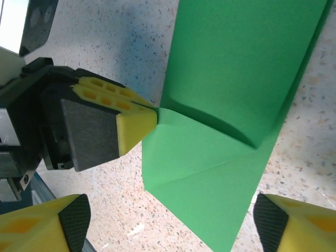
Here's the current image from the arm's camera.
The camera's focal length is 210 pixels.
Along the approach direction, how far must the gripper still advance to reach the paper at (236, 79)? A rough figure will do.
6 centimeters forward.

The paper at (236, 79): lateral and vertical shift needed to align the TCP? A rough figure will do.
Slide 4 centimeters to the right and 4 centimeters up.

